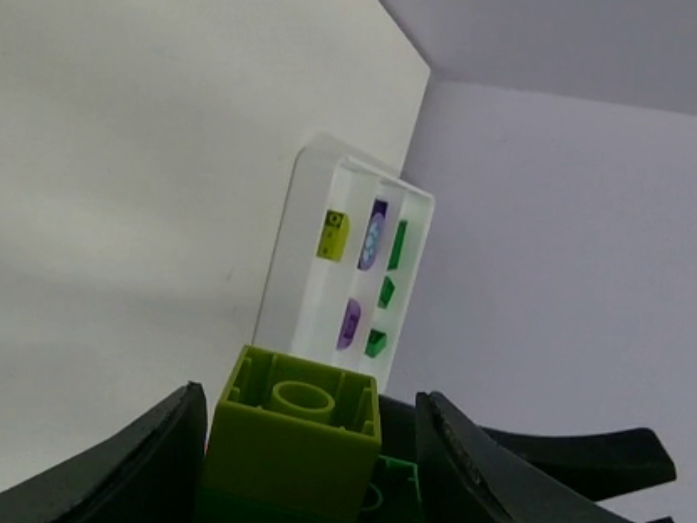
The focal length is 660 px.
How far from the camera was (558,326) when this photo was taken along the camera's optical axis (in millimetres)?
758

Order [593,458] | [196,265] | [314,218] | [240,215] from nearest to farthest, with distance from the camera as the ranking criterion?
[593,458]
[196,265]
[240,215]
[314,218]

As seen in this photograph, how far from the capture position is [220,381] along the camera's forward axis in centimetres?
58.2

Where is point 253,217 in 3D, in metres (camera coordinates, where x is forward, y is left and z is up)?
(0.567, 0.081, 0.037)

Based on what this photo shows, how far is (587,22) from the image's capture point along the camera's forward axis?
1.950 ft

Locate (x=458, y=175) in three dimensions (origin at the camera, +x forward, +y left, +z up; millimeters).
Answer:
(827, -136, 105)

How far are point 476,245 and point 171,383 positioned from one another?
0.430m

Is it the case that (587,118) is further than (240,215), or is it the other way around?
(587,118)

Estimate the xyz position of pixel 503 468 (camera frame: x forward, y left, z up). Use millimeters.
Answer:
(94, -23, -30)

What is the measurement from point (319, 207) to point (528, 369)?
0.341 meters

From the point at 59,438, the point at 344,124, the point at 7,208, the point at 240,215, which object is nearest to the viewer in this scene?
the point at 7,208

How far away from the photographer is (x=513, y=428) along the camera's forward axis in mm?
766

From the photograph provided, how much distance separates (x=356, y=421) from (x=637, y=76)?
25.34 inches

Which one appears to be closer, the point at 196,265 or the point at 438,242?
the point at 196,265

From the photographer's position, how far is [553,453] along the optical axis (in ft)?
0.716

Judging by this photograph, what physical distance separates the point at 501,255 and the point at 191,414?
70.5cm

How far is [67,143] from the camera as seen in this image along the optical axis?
1.263 ft

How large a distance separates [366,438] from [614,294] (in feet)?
2.243

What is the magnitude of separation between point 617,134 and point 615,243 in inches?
4.84

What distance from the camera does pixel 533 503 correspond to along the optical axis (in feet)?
0.265

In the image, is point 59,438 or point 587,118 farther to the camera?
point 587,118

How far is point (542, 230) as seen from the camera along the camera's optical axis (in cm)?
77.7

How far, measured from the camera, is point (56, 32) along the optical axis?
36.2cm
